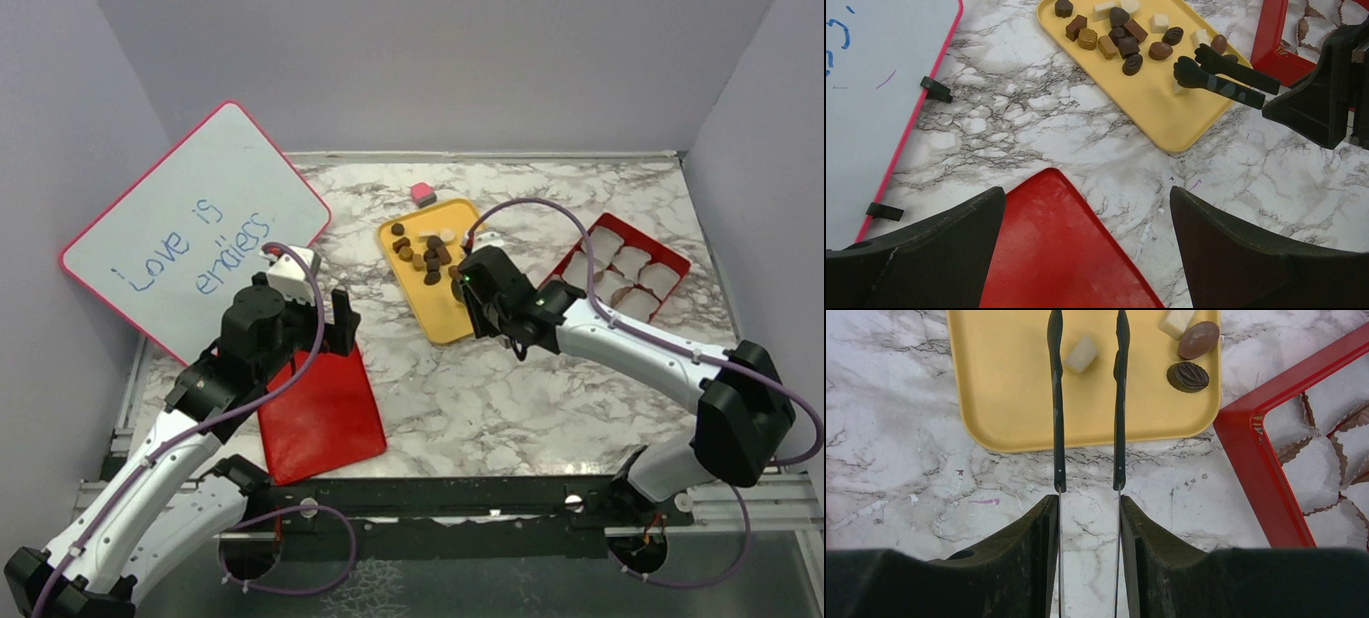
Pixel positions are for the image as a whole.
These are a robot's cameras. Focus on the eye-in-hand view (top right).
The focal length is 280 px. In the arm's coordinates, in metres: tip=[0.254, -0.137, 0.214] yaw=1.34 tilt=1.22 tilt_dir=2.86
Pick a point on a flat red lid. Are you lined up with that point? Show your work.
Flat red lid: pixel (1063, 257)
Where the gripper would land if lowered straight down: (1068, 227)
Error right in the picture ≈ -0.006 m
Error up in the picture ≈ -0.033 m
Picture right, in the arm's axes = (cos(yaw), sin(yaw)) = (cos(1.34), sin(1.34)) = (0.229, 0.973)
Picture up, in the arm's axes = (-sin(yaw), cos(yaw)) = (-0.973, 0.229)
Move = error right · picture right + error up · picture up = -0.006 · (0.229, 0.973) + (-0.033) · (-0.973, 0.229) = (0.031, -0.013) m
Target = tip + move = (0.254, -0.137) + (0.031, -0.013) = (0.285, -0.150) m
Length of the move = √(0.031² + (-0.013)²) = 0.034 m
Lined up (within 0.02 m)? 0.034 ≥ 0.02, so no
